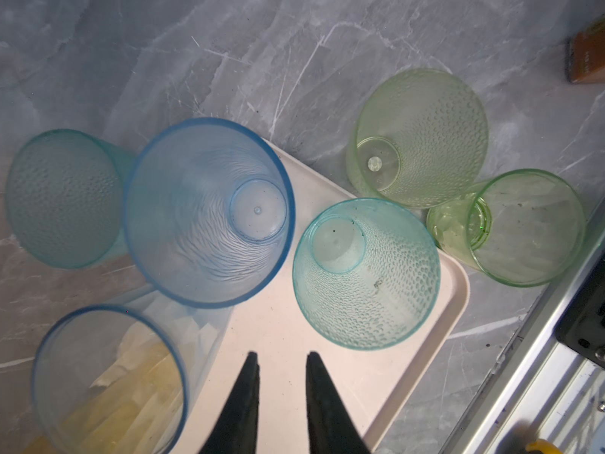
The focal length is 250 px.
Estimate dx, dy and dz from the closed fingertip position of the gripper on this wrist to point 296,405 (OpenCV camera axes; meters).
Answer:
(0.001, 0.125, 0.174)

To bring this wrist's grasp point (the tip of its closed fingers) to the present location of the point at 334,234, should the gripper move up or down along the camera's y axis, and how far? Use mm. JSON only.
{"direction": "up", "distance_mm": 42}

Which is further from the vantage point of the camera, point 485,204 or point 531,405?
point 531,405

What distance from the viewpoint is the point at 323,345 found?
0.867 ft

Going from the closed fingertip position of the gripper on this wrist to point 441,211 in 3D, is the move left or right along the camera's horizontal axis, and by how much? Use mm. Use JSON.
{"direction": "right", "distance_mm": 123}

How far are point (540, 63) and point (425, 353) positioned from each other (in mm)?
273

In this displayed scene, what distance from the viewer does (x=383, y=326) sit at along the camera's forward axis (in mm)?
156

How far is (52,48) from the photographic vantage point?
0.247m

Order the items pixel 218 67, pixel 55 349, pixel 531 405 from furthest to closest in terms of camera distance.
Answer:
pixel 531 405
pixel 218 67
pixel 55 349

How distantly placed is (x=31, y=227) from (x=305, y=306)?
0.174 meters

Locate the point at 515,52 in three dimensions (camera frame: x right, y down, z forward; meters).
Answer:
(0.194, -0.150, 0.247)

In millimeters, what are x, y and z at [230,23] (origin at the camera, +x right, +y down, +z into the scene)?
(-73, -189, 245)

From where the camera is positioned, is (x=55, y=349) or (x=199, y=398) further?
(x=199, y=398)

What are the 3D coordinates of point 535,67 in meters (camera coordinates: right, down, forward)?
(0.212, -0.136, 0.248)

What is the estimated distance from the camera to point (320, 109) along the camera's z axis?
25.1cm

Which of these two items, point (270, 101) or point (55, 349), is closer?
point (55, 349)

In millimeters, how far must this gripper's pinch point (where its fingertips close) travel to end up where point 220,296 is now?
45

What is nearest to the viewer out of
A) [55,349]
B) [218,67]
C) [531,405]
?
[55,349]

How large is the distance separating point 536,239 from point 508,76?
0.145m

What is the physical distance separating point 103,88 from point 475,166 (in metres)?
0.342

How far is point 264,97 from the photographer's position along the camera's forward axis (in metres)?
0.250

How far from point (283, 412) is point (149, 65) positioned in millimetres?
365

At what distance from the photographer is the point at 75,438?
0.419 feet

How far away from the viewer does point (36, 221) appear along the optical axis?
14.5 cm

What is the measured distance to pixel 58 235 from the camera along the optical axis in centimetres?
14.5

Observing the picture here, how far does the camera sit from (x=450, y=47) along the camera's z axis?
24.7 centimetres

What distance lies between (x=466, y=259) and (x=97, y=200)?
248 millimetres
